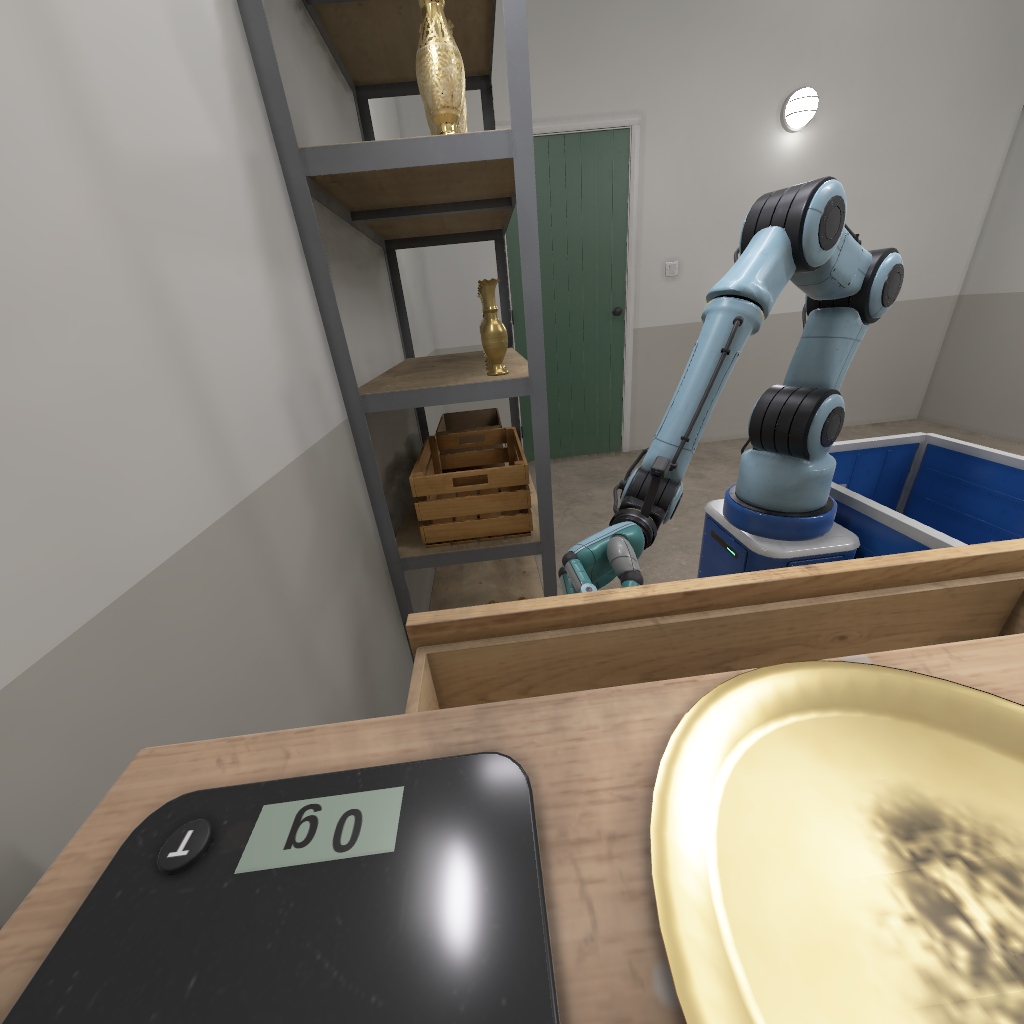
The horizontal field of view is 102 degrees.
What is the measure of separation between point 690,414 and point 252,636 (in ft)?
2.118

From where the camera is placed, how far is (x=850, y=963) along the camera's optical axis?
0.429 feet

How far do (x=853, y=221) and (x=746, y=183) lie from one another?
0.811 m

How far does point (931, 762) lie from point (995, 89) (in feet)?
14.599

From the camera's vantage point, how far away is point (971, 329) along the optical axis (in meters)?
2.915

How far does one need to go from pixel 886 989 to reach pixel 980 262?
4517mm

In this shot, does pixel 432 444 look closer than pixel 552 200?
Yes

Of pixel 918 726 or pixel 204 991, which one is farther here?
pixel 918 726

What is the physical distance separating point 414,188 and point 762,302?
2.803 ft

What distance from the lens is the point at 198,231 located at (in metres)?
0.484

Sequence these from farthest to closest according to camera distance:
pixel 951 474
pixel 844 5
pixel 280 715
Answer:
pixel 844 5 > pixel 951 474 > pixel 280 715

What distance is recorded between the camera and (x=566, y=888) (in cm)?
15.5

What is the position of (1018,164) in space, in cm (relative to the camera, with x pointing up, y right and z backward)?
(218.0, 317.8, -257.0)

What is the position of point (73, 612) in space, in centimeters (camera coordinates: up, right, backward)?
(-7.3, -31.7, -29.7)

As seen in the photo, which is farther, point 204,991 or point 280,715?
point 280,715

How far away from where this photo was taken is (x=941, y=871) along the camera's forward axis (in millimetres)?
149

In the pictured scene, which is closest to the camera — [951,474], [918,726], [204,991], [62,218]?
[204,991]

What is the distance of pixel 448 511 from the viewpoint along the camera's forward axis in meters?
1.068

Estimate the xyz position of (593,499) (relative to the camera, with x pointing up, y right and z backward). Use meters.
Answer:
(0.077, 0.503, -2.529)

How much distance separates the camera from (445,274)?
2664mm

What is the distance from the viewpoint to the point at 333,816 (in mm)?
169

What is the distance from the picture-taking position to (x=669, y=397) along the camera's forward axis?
312.5 centimetres

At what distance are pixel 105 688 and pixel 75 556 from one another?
0.103m
